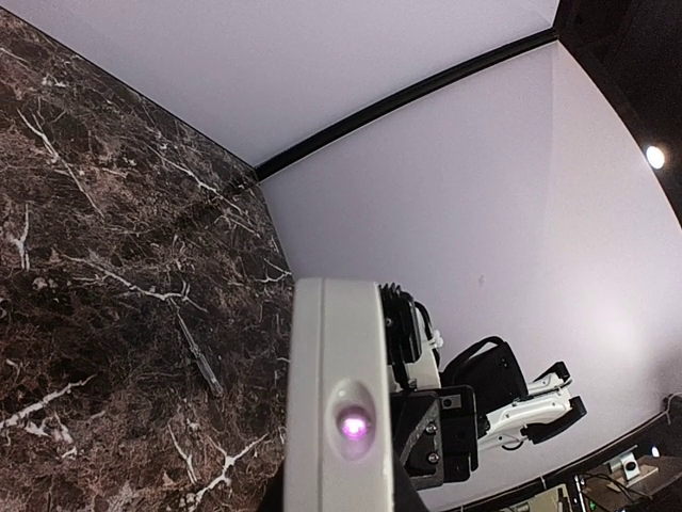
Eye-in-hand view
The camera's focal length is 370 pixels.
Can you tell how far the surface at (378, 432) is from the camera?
About 0.048 metres.
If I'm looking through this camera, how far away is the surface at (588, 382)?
About 0.650 metres.
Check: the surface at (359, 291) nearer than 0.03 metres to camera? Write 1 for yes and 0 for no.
0
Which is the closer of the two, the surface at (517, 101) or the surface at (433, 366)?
The surface at (433, 366).
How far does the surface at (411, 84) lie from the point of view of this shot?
About 0.875 metres.
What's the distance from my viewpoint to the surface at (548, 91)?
About 0.770 metres.
